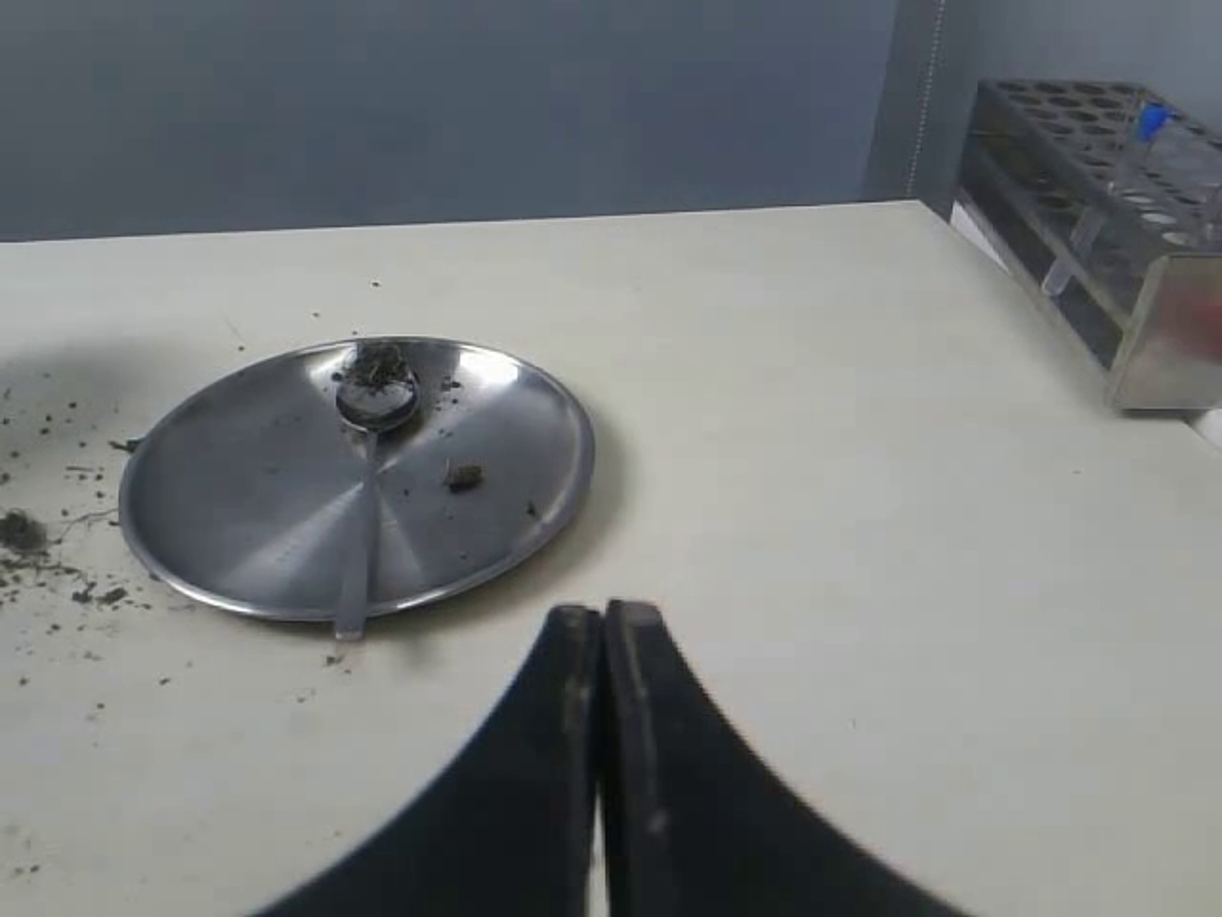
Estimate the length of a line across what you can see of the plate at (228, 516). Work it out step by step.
Actual size ≈ 19.9 cm
Opposite edges: (147, 567), (568, 390)
Size in pixels = √((568 - 147)² + (567 - 390)²) = 457 px
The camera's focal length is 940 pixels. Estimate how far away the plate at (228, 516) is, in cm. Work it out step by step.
Distance = focal length · actual size / size in pixels = 940 · 19.9 / 457 = 40.9 cm
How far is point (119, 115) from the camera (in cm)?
81.3
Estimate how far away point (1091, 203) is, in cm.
50.6
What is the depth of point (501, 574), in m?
0.368
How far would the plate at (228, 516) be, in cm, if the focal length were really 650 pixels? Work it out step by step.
Distance = focal length · actual size / size in pixels = 650 · 19.9 / 457 = 28.3 cm
